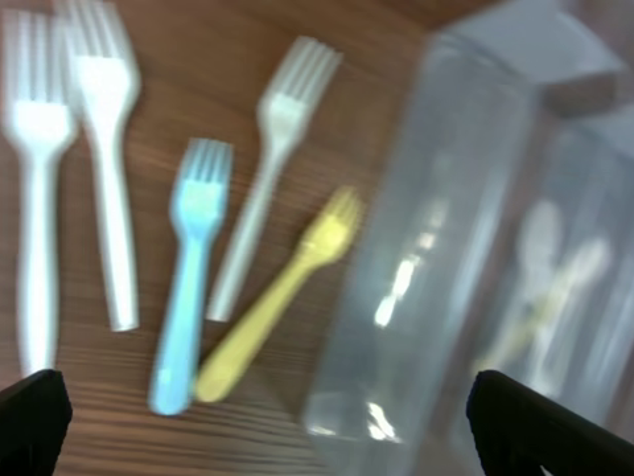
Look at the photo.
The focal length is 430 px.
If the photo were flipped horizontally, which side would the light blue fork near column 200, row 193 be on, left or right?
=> Right.
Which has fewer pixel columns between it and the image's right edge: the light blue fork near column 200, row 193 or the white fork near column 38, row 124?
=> The light blue fork.
